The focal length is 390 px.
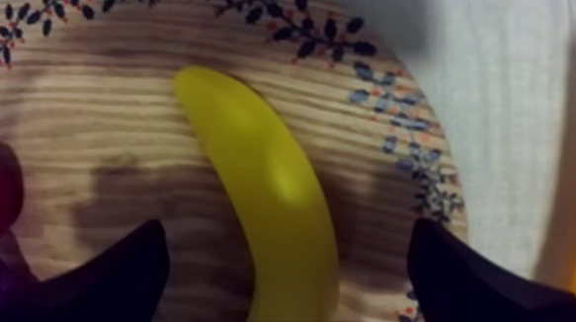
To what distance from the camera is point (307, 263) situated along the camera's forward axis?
0.126m

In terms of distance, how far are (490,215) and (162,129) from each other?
0.506ft

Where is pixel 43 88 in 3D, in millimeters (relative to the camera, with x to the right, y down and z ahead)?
(-109, -32, 144)

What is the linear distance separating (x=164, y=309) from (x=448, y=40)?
0.179 meters

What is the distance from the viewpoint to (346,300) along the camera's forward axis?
16.2cm

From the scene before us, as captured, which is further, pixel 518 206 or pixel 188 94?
pixel 518 206

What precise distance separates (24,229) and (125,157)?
74mm

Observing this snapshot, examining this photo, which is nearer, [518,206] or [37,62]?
[37,62]

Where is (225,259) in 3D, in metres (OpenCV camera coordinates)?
(-0.027, 0.043, 0.162)

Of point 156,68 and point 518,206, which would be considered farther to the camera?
point 518,206

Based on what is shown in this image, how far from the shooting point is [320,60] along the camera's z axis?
0.142 metres

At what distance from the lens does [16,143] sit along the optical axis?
150mm

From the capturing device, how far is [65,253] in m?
0.160

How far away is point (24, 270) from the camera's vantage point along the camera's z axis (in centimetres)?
16.1

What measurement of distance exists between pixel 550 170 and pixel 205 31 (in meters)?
0.177

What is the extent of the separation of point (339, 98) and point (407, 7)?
5.3 cm

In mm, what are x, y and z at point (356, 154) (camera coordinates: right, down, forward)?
(27, -3, 149)

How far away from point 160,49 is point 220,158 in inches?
2.11

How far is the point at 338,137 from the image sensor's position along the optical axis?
148mm

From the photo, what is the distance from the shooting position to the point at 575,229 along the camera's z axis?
0.554 feet

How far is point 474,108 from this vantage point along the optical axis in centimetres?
15.7
